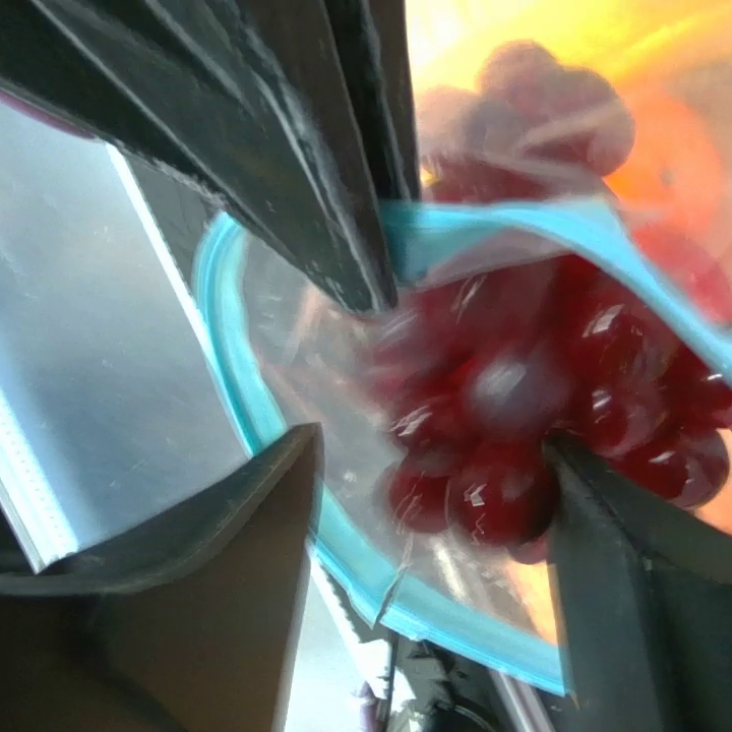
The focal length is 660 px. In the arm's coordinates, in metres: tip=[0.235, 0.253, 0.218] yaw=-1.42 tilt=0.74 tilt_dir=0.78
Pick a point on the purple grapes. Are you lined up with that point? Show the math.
Purple grapes: at (519, 400)
Going straight down, the gripper lands at: (425, 439)
Error right in the image ≈ 0.026 m
Error up in the image ≈ 0.017 m
Image right, in the arm's axes = (cos(yaw), sin(yaw)) = (cos(-1.42), sin(-1.42)) = (0.150, -0.989)
Image up, in the arm's axes = (-sin(yaw), cos(yaw)) = (0.989, 0.150)
Move = error right × image right + error up × image up = 0.026 × (0.150, -0.989) + 0.017 × (0.989, 0.150) = (0.021, -0.023) m
Goal = tip + move = (0.235, 0.253) + (0.021, -0.023) = (0.256, 0.230) m
Length of the move = √(0.021² + (-0.023)²) = 0.031 m
Lined up (within 0.02 m)? 0.031 ≥ 0.02, so no
